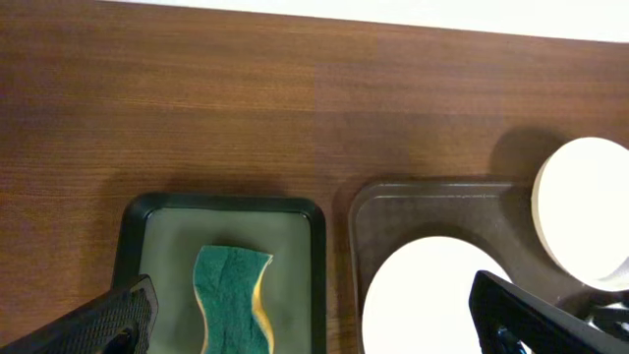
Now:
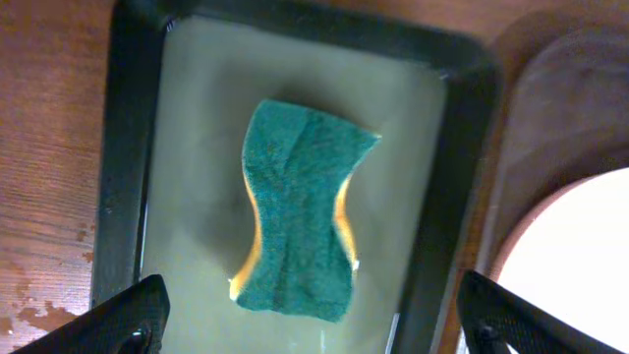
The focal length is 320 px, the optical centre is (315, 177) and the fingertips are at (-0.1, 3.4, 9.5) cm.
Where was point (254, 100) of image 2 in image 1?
[198, 247]
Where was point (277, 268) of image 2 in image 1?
[219, 349]
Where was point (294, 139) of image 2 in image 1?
[222, 264]
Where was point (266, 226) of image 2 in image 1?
[210, 321]
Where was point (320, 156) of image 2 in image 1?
[238, 271]
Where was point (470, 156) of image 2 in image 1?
[321, 256]
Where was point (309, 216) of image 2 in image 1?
[235, 309]
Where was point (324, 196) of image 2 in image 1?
[242, 294]
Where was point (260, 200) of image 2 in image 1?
[205, 303]
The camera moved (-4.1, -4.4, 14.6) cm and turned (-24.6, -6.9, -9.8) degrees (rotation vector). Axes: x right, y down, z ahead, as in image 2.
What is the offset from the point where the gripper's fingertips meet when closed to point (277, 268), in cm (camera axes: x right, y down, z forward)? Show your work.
Match in image 1: (219, 349)
Lens distortion: small
Corrected for the turn = (219, 349) rotated by (24.6, 6.9, 9.8) degrees = (255, 183)
Parallax in y = 183 − 268 = -85 px
Pixels from centre = 183 − 177 = 6 px
Depth = (focal length × move down − pixels from centre × move ahead) ÷ parallax = (320 × (-4.4) − 6 × 14.6) ÷ (-85) = (-1408 − 87.6) ÷ (-85) = -1495.6 ÷ (-85) = 17.6 cm
Right of the camera = (x − centre x) × depth ÷ focal length = (277 − 315) × 17.6 ÷ 320 = -2.1 cm
Down from the camera = (y − centre y) × depth ÷ focal length = (268 − 177) × 17.6 ÷ 320 = 5.0 cm
Offset = (right, down, depth) − fingertips = (-2.1, 5.0, 17.6) − (-0.1, 3.4, 9.5) = (-2.0, 1.6, 8.1) cm
If I closed now, would that point be between the fingertips? no
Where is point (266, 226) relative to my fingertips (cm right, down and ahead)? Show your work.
Match in image 1: (210, 321)
Lens distortion: small
Corrected for the turn = (210, 321) rotated by (24.6, 6.9, 9.8) degrees = (249, 159)
Parallax in y = 159 − 226 = -67 px
Pixels from centre = 159 − 177 = -18 px
Depth = (focal length × move down − pixels from centre × move ahead) ÷ parallax = (320 × (-4.4) − (-18) × 14.6) ÷ (-67) = (-1408 − (-262.8)) ÷ (-67) = -1145.2 ÷ (-67) = 17.1 cm
Right of the camera = (x − centre x) × depth ÷ focal length = (266 − 315) × 17.1 ÷ 320 = -2.6 cm
Down from the camera = (y − centre y) × depth ÷ focal length = (226 − 177) × 17.1 ÷ 320 = 2.6 cm
Offset = (right, down, depth) − fingertips = (-2.6, 2.6, 17.1) − (-0.1, 3.4, 9.5) = (-2.5, -0.8, 7.6) cm
If I closed now, would that point be between the fingertips? no
